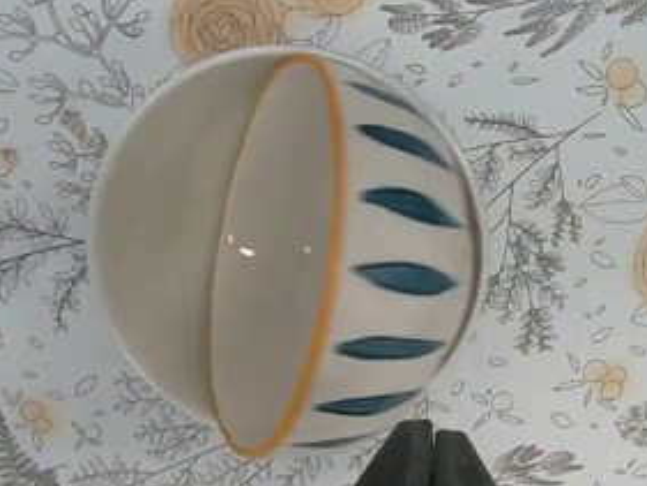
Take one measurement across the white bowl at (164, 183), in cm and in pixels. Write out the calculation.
Physical size ~ 3.5 cm
Opposite edges: (94, 204), (220, 230)
Apparent size = sqrt((220 - 94)**2 + (230 - 204)**2) = 129 px
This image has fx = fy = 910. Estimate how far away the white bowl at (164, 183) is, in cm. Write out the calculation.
Distance = focal length * physical size / apparent size = 910 * 3.5 / 129 = 24.7 cm
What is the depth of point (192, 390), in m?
0.274
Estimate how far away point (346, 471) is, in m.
0.350
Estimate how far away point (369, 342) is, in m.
0.210
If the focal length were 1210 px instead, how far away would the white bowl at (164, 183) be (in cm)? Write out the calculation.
Distance = focal length * physical size / apparent size = 1210 * 3.5 / 129 = 32.8 cm
